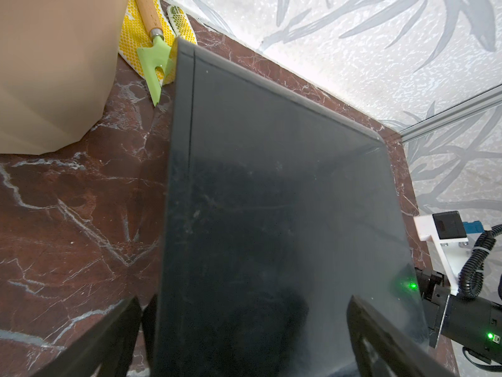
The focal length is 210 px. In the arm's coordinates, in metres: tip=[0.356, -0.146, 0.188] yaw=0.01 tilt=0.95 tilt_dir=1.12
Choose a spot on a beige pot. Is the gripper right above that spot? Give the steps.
Beige pot: pixel (24, 71)
Going straight down, the gripper lands at: (242, 307)
Error right in the picture ≈ -0.109 m
Error up in the picture ≈ 0.106 m
Picture right, in the arm's axes = (cos(yaw), sin(yaw)) = (cos(0.01), sin(0.01)) = (1.000, 0.010)
Picture up, in the arm's axes = (-sin(yaw), cos(yaw)) = (-0.010, 1.000)
Move = error right · picture right + error up · picture up = -0.109 · (1.000, 0.010) + 0.106 · (-0.010, 1.000) = (-0.110, 0.105) m
Goal = tip + move = (0.356, -0.146) + (-0.110, 0.105) = (0.246, -0.041) m
Length of the move = √((-0.110)² + 0.105²) = 0.152 m
Lined up (within 0.02 m)? 0.152 ≥ 0.02, so no
